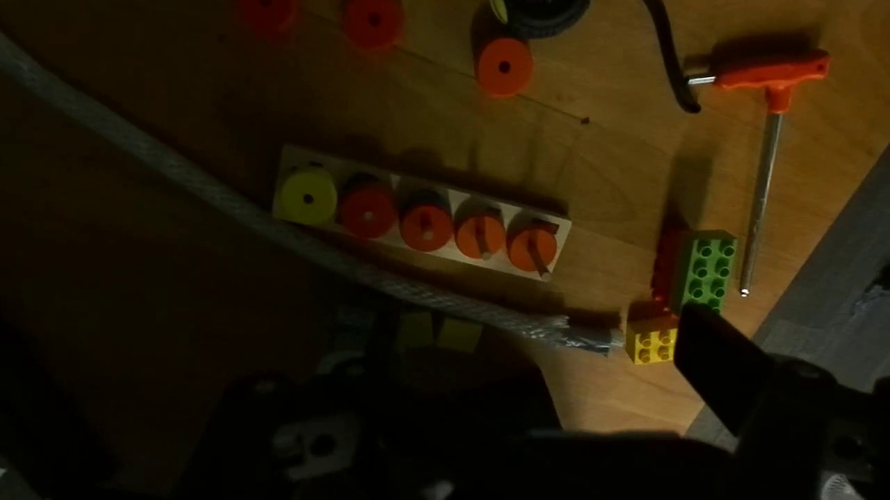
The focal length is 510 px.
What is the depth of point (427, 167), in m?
0.369
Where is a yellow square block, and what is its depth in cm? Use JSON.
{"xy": [650, 339], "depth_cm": 41.9}
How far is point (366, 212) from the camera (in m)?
0.346
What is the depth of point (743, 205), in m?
0.398
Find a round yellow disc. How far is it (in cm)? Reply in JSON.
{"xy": [307, 189], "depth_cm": 33.8}
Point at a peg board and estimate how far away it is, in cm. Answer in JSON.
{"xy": [464, 200], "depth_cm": 36.9}
